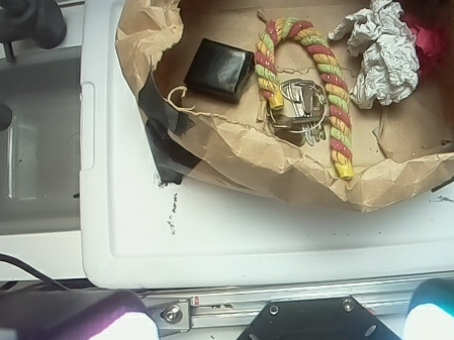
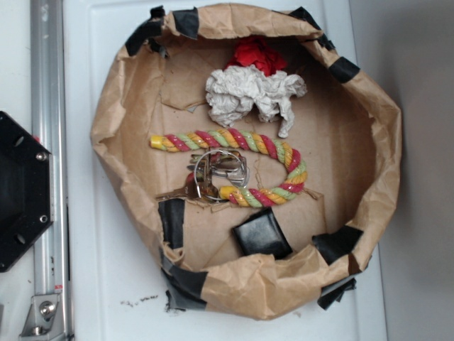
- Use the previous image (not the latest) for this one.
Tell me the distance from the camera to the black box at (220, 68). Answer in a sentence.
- I'd estimate 27.7 cm.
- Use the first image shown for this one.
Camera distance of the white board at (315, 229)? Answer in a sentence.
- It's 28.7 cm away.
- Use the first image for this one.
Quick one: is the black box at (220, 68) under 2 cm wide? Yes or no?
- no
